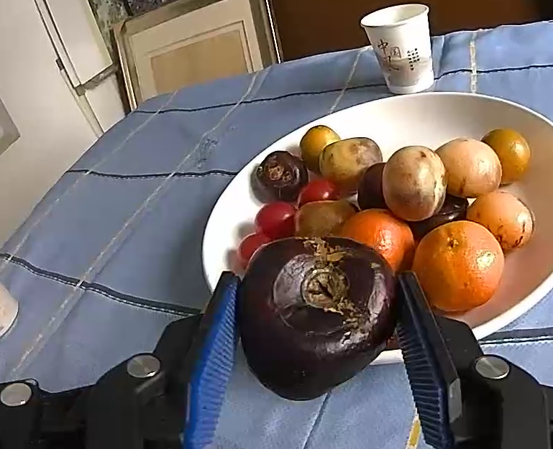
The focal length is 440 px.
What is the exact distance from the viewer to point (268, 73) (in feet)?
2.035

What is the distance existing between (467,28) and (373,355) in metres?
1.256

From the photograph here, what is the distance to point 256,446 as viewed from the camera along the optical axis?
0.214 meters

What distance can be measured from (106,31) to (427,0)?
119.7 cm

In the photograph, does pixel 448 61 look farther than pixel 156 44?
No

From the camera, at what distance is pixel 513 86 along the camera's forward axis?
1.258ft

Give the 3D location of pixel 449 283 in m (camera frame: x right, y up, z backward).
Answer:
(0.083, -0.030, -0.203)

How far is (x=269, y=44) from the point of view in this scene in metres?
1.283

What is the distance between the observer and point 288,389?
11.2cm

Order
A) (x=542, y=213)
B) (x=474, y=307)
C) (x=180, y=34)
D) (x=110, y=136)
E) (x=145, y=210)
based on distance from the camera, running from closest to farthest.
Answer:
(x=474, y=307) → (x=542, y=213) → (x=145, y=210) → (x=110, y=136) → (x=180, y=34)

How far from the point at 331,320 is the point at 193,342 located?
36 mm

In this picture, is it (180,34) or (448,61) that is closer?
(448,61)

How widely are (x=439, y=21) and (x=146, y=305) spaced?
115.9 cm

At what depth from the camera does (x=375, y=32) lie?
0.410 m

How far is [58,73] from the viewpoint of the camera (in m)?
1.393

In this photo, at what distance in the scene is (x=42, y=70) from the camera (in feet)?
4.376

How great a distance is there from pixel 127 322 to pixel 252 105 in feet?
1.139

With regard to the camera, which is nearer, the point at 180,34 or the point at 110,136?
the point at 110,136

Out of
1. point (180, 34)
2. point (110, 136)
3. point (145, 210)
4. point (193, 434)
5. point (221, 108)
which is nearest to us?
point (193, 434)

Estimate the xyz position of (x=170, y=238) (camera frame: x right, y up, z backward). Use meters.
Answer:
(-0.096, -0.014, -0.391)

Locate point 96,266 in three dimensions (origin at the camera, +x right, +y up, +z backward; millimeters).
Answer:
(-172, -44, -400)

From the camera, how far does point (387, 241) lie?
0.228 metres

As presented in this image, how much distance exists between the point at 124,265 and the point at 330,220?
211 millimetres
